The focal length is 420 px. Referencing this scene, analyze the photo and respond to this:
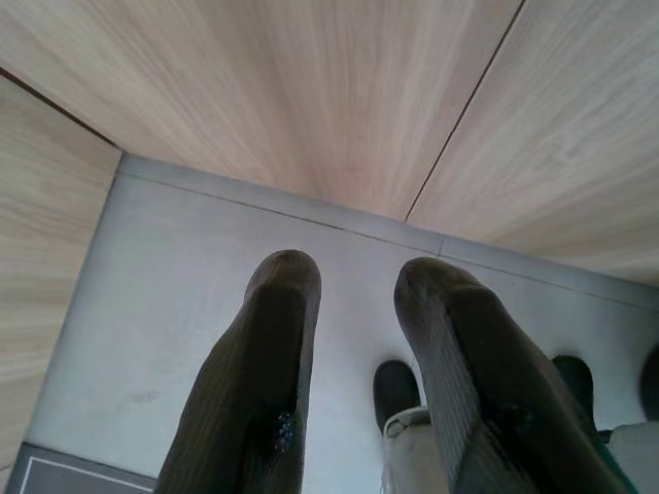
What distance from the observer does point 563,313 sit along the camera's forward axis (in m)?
0.637

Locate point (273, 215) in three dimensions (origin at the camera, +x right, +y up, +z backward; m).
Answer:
(-0.100, 0.048, -0.696)

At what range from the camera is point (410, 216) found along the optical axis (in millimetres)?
620

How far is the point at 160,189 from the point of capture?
0.720 m

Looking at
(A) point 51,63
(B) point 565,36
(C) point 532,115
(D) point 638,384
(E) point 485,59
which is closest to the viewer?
(B) point 565,36

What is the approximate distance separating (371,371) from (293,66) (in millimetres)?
487

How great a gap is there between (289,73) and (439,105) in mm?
109

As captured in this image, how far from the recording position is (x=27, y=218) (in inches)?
21.02

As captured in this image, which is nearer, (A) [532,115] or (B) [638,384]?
(A) [532,115]

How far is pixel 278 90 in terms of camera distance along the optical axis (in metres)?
0.333

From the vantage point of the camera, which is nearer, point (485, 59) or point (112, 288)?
point (485, 59)

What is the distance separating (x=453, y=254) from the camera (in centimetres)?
66.1

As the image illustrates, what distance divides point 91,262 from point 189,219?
185 millimetres

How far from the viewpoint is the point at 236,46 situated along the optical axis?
0.283 m

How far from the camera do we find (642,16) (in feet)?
0.562

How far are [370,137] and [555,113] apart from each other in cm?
15.9

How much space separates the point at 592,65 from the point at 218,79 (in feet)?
0.873

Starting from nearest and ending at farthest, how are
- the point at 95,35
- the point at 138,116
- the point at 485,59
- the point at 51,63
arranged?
the point at 485,59 → the point at 95,35 → the point at 51,63 → the point at 138,116

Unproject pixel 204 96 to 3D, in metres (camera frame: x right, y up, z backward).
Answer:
(-0.120, 0.138, -0.387)

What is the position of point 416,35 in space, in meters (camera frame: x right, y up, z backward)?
(0.044, 0.111, -0.221)

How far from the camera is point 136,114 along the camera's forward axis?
0.498 metres

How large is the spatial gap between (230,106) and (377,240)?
347 millimetres

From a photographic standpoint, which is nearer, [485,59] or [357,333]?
[485,59]
